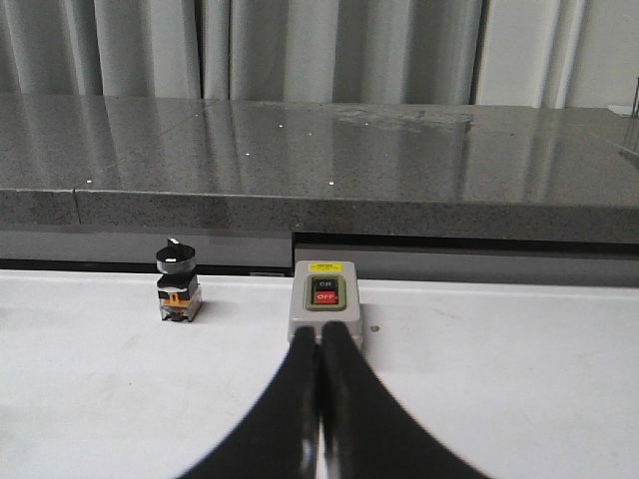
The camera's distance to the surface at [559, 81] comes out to 1035 mm.
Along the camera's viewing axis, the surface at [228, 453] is 66 mm out.
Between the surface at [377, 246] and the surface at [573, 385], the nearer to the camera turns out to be the surface at [573, 385].
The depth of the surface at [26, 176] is 546 mm.
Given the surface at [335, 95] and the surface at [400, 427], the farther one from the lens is the surface at [335, 95].
